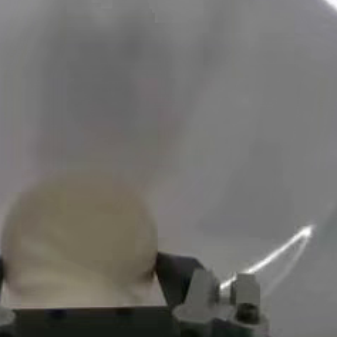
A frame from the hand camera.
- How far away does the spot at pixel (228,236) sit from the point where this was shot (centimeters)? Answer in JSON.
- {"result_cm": 29.7}
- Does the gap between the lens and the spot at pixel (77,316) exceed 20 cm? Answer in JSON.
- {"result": false}
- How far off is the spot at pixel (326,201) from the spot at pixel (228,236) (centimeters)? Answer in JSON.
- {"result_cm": 6.1}
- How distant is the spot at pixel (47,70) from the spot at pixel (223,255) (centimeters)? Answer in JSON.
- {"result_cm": 15.2}
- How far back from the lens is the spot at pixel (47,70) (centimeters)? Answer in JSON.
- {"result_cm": 25.2}
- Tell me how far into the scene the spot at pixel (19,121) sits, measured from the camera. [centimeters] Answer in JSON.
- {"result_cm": 25.1}
